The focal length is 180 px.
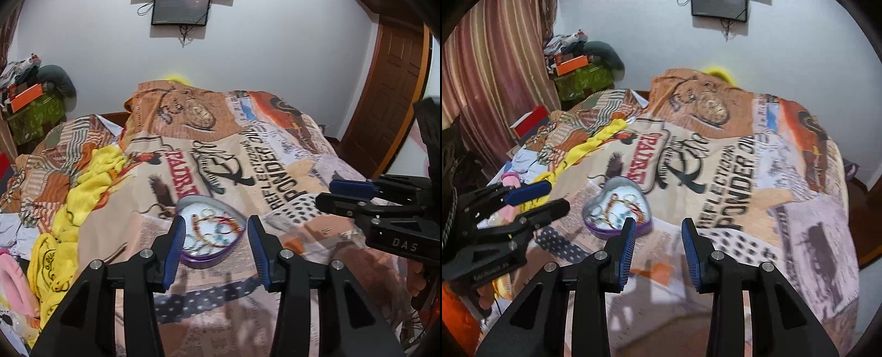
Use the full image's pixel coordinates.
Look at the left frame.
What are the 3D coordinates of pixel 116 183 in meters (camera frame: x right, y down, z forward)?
(-0.178, 0.008, 0.266)

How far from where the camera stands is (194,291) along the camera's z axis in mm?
173

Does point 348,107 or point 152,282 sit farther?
point 348,107

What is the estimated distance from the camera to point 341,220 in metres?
0.237

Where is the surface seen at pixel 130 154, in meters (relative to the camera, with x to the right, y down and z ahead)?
(-0.220, -0.060, 0.391)

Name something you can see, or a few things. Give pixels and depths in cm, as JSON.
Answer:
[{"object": "heart-shaped tin", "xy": [211, 231], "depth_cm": 22.2}, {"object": "printed bedspread", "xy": [274, 175], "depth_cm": 34.7}]

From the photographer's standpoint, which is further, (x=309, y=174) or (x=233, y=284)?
(x=309, y=174)

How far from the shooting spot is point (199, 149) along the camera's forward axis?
452 millimetres

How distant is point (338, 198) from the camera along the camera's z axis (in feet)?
0.406

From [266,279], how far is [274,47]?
5.367ft

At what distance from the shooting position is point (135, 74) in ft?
3.592

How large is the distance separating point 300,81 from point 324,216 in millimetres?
1644

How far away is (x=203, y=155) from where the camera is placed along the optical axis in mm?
391

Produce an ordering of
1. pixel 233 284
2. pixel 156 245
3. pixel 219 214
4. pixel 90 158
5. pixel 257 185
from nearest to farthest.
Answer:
pixel 156 245, pixel 233 284, pixel 219 214, pixel 257 185, pixel 90 158

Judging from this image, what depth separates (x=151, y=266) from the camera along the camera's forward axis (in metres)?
0.071

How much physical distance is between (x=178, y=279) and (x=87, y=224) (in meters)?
0.182

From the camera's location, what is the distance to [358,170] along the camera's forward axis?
161.0 cm

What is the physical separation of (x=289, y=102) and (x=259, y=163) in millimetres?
1515
